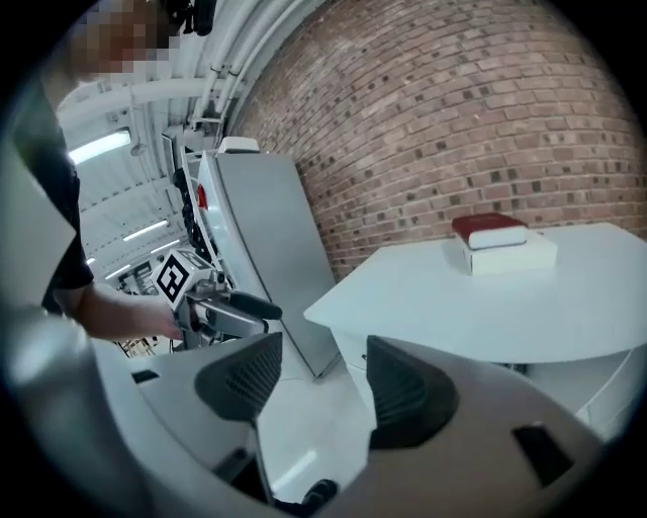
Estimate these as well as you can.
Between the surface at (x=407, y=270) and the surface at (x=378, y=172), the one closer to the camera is the surface at (x=407, y=270).
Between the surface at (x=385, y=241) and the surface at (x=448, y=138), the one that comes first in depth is the surface at (x=448, y=138).
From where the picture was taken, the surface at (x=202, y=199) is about 707 mm away.
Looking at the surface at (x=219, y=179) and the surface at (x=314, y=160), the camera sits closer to the surface at (x=219, y=179).
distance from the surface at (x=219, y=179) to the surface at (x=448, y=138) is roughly 1027 mm
